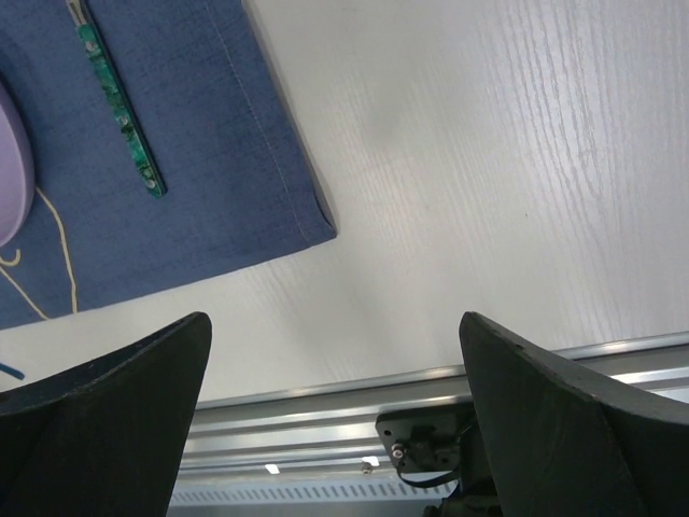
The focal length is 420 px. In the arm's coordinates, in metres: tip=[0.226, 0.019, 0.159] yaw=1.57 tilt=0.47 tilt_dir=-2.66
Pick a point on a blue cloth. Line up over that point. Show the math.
Blue cloth: pixel (238, 209)
Spot straight below the gripper: (387, 196)
Error right in the image ≈ -0.107 m
Error up in the image ≈ -0.018 m
Image right, in the arm's axes = (cos(yaw), sin(yaw)) = (cos(1.57), sin(1.57)) = (0.001, 1.000)
Image up, in the arm's axes = (-sin(yaw), cos(yaw)) = (-1.000, 0.001)
Move = error right * image right + error up * image up = -0.107 * (0.001, 1.000) + (-0.018) * (-1.000, 0.001) = (0.018, -0.107) m
Goal = tip + move = (0.226, 0.019) + (0.018, -0.107) = (0.244, -0.088) m
Distance to move = sqrt(0.018^2 + (-0.107)^2) = 0.109 m
Lined up before moving (within 0.02 m)? 0.109 >= 0.02, so no
